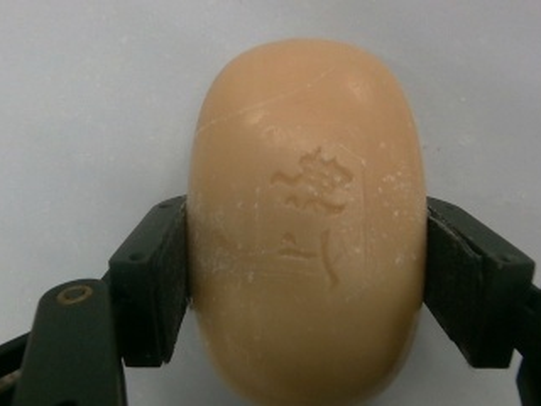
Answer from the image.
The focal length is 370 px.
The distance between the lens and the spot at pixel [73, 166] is eleven centimetres.
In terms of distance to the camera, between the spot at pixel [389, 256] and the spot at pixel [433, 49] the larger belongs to the spot at pixel [433, 49].
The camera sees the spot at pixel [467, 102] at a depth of ten centimetres.
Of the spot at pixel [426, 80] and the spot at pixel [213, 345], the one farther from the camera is the spot at pixel [426, 80].
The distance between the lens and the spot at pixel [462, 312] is seven centimetres.
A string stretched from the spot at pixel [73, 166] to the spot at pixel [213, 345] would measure seven centimetres.
